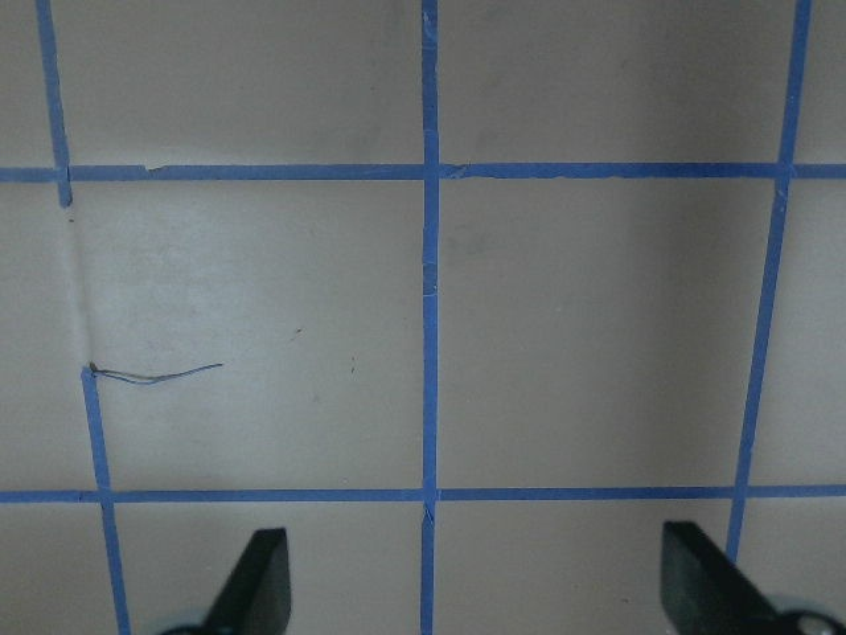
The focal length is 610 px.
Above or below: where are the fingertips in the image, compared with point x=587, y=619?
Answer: above
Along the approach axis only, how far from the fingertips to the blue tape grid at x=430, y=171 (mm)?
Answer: 269
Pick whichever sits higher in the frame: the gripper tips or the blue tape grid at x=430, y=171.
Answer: the blue tape grid at x=430, y=171
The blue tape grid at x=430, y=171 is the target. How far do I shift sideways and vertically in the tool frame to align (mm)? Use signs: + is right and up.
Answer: [-10, 127]
